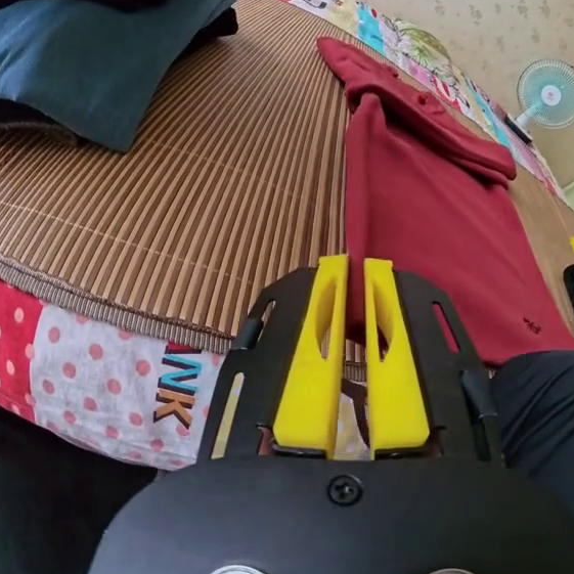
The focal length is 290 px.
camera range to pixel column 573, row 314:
545 millimeters
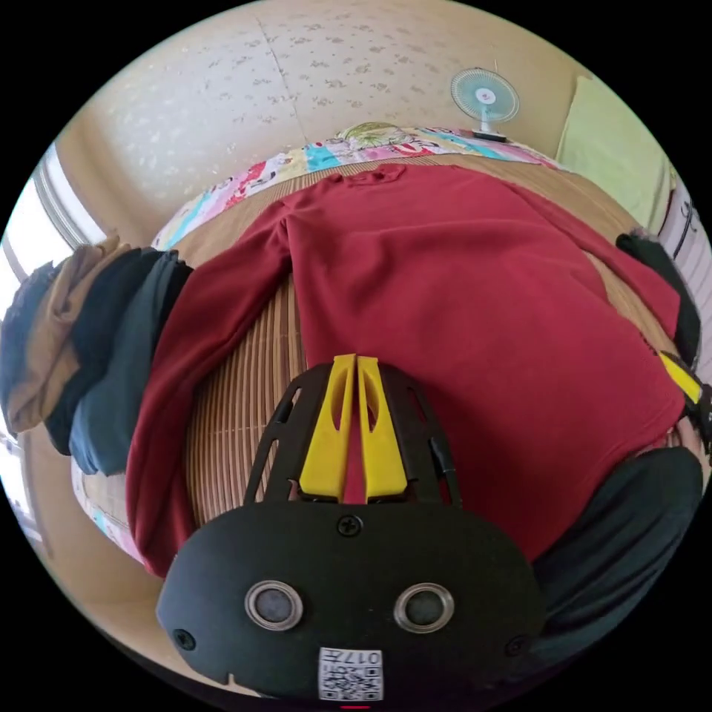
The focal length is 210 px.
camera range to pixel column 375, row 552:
40 millimeters
